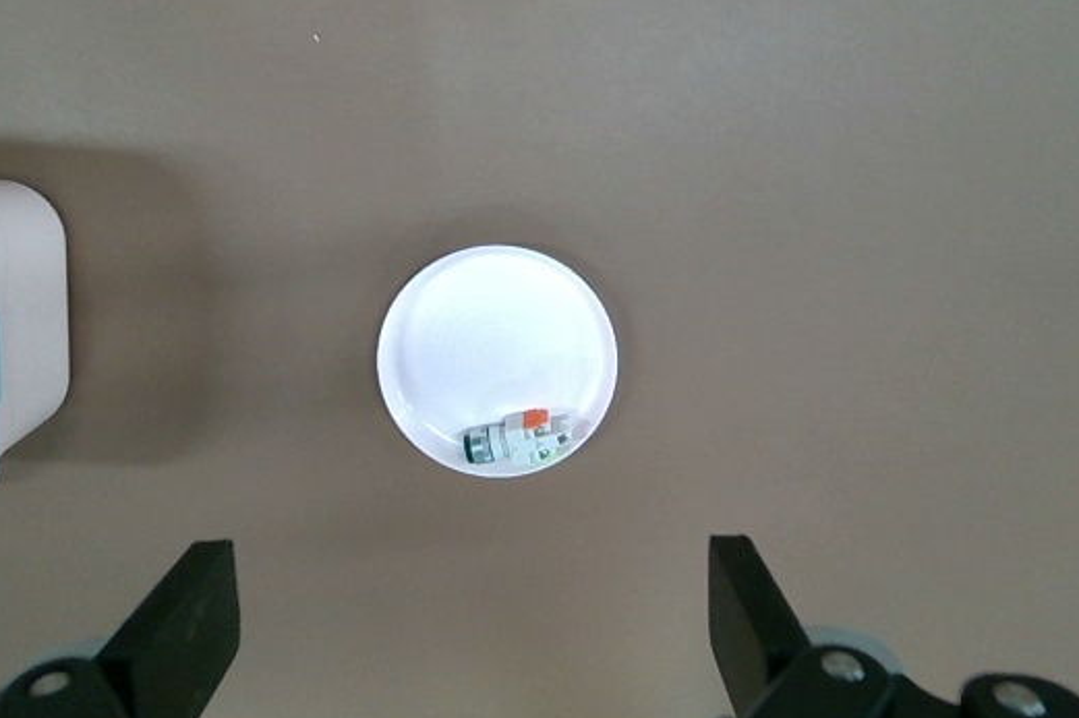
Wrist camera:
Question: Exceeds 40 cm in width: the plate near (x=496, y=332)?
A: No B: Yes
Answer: A

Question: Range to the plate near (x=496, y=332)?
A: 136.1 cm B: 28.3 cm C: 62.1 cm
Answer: C

